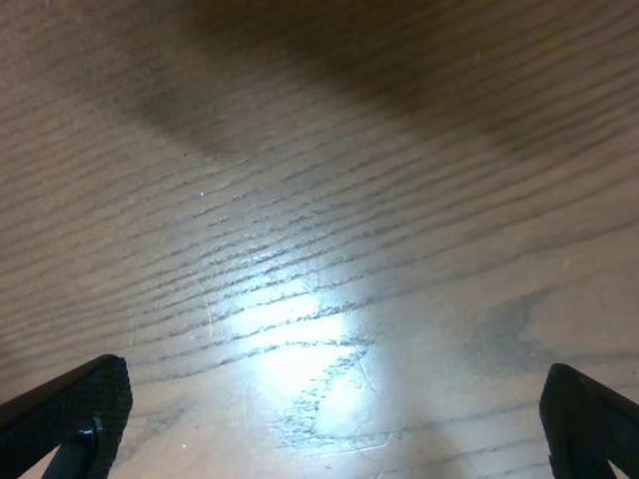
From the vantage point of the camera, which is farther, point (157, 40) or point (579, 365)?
point (579, 365)

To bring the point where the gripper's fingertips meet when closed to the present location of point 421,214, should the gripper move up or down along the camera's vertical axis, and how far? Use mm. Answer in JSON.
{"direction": "up", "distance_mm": 44}

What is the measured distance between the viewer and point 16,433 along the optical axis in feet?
0.214

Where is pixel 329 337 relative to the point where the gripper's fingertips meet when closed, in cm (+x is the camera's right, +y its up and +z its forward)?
(0.2, -0.5, 8.2)

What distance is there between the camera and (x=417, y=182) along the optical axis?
0.155 metres

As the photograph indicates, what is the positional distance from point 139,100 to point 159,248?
54 mm

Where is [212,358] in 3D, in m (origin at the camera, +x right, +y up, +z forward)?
(-0.044, -0.049, 0.181)

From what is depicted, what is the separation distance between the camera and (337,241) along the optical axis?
0.163m

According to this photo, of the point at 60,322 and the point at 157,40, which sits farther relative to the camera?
the point at 60,322

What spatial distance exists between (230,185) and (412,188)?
0.215 ft

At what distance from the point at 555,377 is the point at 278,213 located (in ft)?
0.339

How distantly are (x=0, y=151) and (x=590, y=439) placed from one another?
19.2cm

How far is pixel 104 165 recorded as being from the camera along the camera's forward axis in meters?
0.155

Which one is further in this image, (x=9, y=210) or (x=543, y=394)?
(x=9, y=210)

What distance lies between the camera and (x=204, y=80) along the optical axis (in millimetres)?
145

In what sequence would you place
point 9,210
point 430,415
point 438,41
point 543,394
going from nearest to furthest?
point 543,394, point 438,41, point 9,210, point 430,415

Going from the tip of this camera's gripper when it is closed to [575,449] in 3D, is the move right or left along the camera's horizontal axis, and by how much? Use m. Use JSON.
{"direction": "right", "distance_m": 0.047}

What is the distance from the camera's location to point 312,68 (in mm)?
143

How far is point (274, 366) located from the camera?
0.595ft

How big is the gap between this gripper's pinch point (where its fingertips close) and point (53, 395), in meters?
0.052

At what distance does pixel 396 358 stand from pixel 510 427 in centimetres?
6.4

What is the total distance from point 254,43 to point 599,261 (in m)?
0.150

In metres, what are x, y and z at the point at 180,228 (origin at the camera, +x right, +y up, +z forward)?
(-0.052, 0.004, 0.162)

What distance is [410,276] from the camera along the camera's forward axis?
16.7 centimetres

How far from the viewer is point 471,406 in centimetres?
18.6

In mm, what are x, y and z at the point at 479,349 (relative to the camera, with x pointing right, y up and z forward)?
(66, -45, 177)

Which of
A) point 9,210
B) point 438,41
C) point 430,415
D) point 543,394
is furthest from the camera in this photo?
point 430,415
